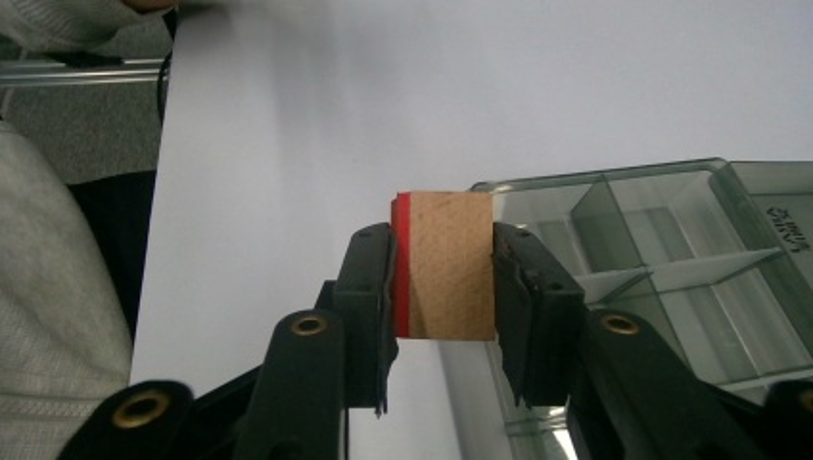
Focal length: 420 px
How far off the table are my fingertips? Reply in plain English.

To bring its tips level with the table, the hand must descend 8.9 centimeters.

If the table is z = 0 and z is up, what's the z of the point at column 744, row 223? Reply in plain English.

The point at column 744, row 223 is 3.4 centimeters above the table.

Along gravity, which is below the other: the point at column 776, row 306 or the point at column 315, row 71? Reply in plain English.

The one that's lower is the point at column 315, row 71.

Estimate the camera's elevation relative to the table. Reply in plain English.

The lens's height over the table is 19.1 centimeters.

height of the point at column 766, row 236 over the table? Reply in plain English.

Relative to the table, the height of the point at column 766, row 236 is 4.1 centimeters.

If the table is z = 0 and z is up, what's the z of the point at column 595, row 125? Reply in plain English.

Measured up from the table, the point at column 595, row 125 is at 0.0 centimeters.

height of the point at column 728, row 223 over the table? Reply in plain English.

The point at column 728, row 223 is 2.7 centimeters above the table.

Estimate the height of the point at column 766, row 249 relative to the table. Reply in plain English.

The point at column 766, row 249 is 4.2 centimeters above the table.

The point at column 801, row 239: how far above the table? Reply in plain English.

Relative to the table, the height of the point at column 801, row 239 is 1.7 centimeters.

